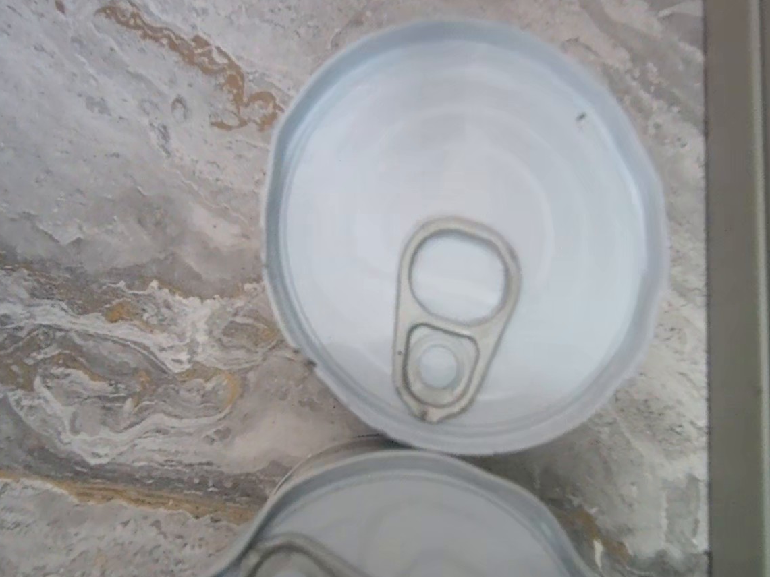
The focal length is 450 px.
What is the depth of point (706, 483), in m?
0.14
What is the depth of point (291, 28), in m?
0.15
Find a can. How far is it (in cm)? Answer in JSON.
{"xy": [469, 244], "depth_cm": 8.2}
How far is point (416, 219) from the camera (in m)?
0.08
